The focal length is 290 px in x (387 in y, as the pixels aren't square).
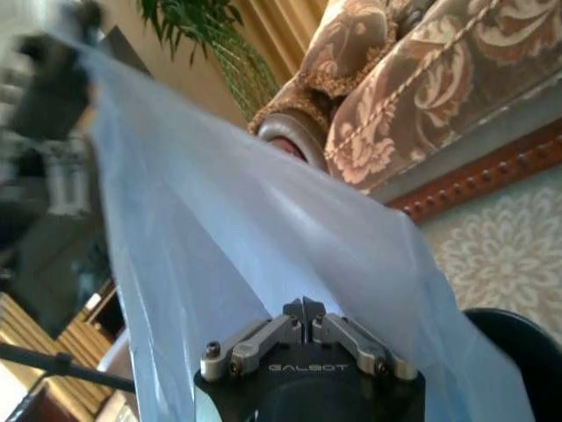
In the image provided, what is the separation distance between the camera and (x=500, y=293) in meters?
0.689

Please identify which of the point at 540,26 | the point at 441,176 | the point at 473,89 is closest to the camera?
the point at 540,26

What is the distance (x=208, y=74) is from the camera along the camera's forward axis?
2.519 metres

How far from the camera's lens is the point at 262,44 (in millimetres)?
2705

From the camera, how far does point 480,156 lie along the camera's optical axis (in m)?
0.777

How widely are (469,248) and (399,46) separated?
1.595 ft

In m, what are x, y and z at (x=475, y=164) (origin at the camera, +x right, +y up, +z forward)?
(0.534, 0.107, 0.789)

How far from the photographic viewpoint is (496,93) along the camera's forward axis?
0.619m

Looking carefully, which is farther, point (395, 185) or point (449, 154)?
point (395, 185)

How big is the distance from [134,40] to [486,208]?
241.9 cm

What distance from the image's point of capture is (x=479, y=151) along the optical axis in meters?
0.770

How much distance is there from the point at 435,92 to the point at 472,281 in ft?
1.288

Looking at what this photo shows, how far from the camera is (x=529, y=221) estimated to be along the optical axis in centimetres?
74.7

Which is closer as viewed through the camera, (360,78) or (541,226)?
(541,226)

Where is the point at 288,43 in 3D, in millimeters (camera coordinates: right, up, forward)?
(43, 1217, 2675)

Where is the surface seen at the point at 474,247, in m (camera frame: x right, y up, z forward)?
(0.556, -0.068, 0.826)

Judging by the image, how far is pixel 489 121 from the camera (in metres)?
0.659

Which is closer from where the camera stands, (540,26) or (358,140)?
(540,26)

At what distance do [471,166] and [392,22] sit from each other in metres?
0.524

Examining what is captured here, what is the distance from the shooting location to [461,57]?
63.2 cm

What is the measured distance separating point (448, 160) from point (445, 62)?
0.241 m

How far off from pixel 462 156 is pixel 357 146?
28.8cm

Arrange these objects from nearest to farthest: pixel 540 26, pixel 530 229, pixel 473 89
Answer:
1. pixel 540 26
2. pixel 473 89
3. pixel 530 229
